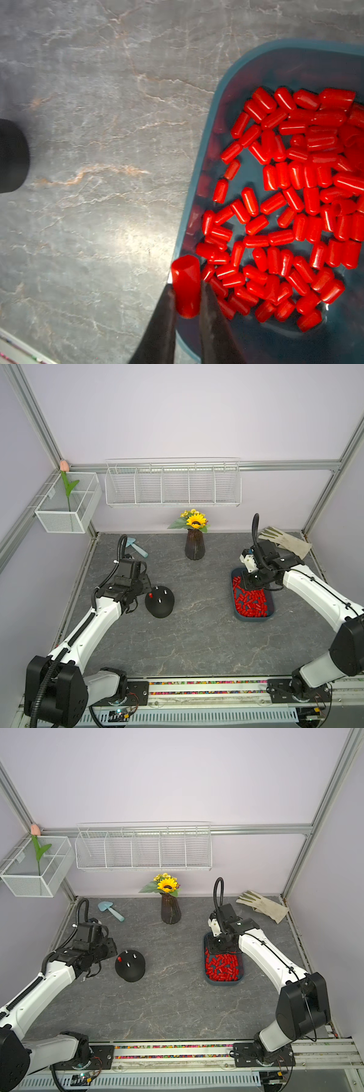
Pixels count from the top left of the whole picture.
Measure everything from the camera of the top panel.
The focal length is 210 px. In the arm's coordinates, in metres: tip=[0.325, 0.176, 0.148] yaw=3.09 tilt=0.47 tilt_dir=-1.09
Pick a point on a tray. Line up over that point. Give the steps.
Tray: at (196, 197)
Where the gripper would land: (186, 297)
Offset right in the picture: about -0.012 m (measured in the arm's xy plane; from this camera angle, the point appears right of the landing spot)
Offset up in the picture: about 0.032 m
Picture right, in the arm's axes = (cos(yaw), sin(yaw)) = (cos(3.09), sin(3.09)) = (-0.999, 0.052)
Picture up, in the arm's axes = (-sin(yaw), cos(yaw)) = (-0.052, -0.999)
Move = offset right * picture right + offset up * picture up = -0.012 * (-0.999, 0.052) + 0.032 * (-0.052, -0.999) = (0.010, -0.033) m
New position = tip + move = (0.325, 0.176) + (0.010, -0.033) = (0.335, 0.143) m
Length of the move = sqrt(0.010^2 + (-0.033)^2) = 0.034 m
Lined up to begin with (within 0.02 m)? 0.034 >= 0.02, so no
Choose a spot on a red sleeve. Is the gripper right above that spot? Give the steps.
Red sleeve: at (185, 275)
Where the gripper would land: (186, 297)
Offset right in the picture: about 0.001 m
Offset up in the picture: about 0.014 m
Picture right, in the arm's axes = (cos(yaw), sin(yaw)) = (cos(3.09), sin(3.09)) = (-0.999, 0.052)
Picture up, in the arm's axes = (-sin(yaw), cos(yaw)) = (-0.052, -0.999)
Move = offset right * picture right + offset up * picture up = 0.001 * (-0.999, 0.052) + 0.014 * (-0.052, -0.999) = (-0.002, -0.014) m
New position = tip + move = (0.325, 0.176) + (-0.002, -0.014) = (0.323, 0.162) m
Length of the move = sqrt((-0.002)^2 + (-0.014)^2) = 0.014 m
Lined up (within 0.02 m)? 0.014 < 0.02, so yes
